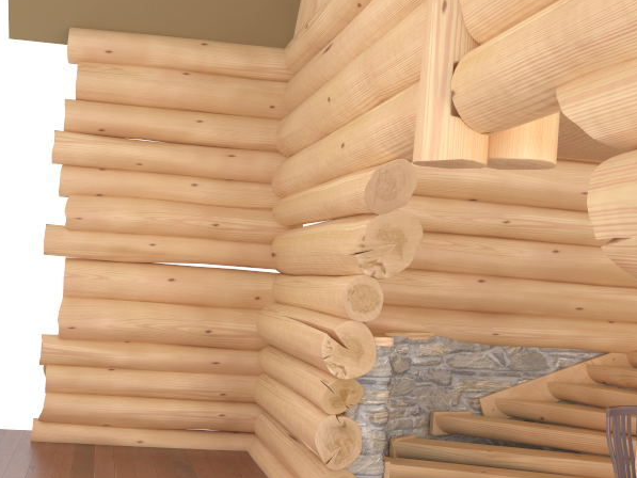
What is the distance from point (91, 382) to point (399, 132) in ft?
17.4

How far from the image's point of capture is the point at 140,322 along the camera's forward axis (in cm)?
991

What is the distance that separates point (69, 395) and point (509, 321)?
4.60 m

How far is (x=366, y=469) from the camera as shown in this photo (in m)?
7.36

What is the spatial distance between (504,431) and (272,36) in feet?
15.8

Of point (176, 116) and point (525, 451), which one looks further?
point (176, 116)

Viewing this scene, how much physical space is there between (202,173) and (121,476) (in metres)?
3.37

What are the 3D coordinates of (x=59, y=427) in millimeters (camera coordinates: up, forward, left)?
(-2000, 9808, 2757)

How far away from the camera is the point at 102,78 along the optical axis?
9875mm

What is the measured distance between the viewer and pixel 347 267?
7446 millimetres

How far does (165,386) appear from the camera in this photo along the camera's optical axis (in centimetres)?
1004

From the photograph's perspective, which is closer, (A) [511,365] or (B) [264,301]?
(A) [511,365]

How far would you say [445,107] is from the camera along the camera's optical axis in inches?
202

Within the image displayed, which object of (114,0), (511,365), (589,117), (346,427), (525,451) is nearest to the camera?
(589,117)

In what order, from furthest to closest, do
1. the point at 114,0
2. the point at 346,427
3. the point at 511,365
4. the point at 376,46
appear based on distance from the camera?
the point at 114,0 > the point at 511,365 > the point at 346,427 > the point at 376,46

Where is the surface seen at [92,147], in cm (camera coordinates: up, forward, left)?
(95, 982, 236)

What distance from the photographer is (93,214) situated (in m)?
9.86

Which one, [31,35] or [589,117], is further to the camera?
[31,35]

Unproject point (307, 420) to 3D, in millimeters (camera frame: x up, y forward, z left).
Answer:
(-1466, 7566, 85)

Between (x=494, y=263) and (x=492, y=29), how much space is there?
13.9 ft

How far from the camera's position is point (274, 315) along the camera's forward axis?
9288 millimetres

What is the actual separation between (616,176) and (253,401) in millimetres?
7479

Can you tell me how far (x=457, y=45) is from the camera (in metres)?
5.13
